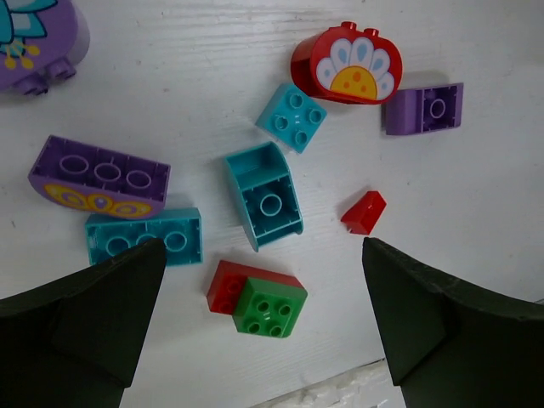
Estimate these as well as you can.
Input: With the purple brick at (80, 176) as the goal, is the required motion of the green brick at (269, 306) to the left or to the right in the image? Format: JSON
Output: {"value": "left"}
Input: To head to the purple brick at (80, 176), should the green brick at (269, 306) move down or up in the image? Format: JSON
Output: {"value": "up"}
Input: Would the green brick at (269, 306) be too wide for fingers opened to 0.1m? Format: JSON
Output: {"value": false}
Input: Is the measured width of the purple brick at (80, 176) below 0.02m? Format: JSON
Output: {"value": false}
